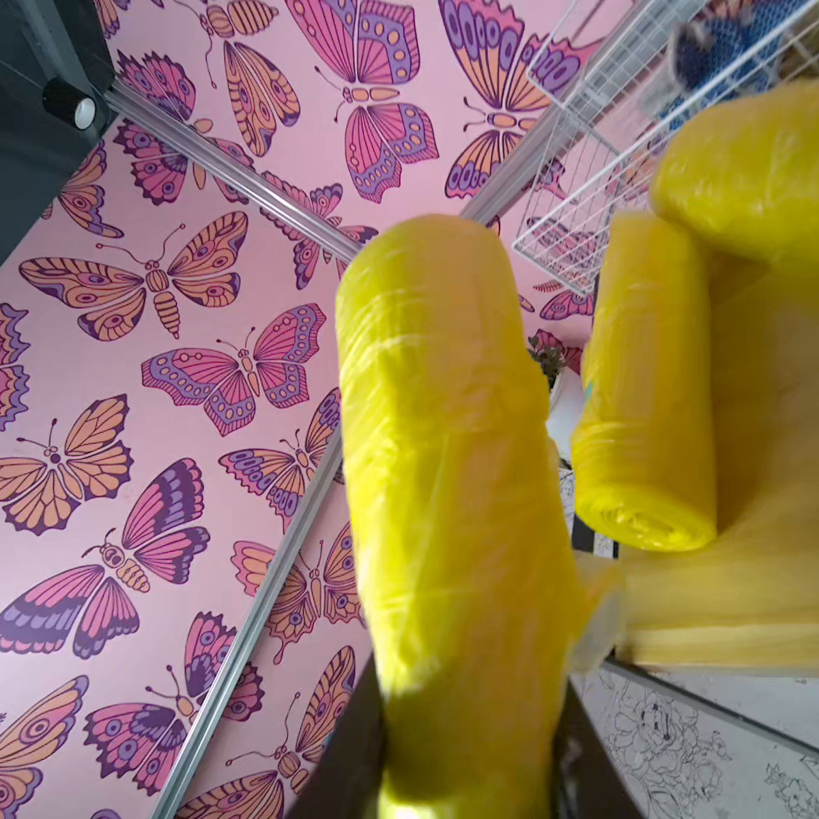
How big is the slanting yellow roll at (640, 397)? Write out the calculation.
Actual size ≈ 14.8 cm
Endpoints: (633, 212), (647, 549)
Apparent size = √((647 − 633)² + (549 − 212)²) = 337 px
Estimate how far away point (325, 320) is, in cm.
84.7
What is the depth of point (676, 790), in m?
0.46
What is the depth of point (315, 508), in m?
0.79
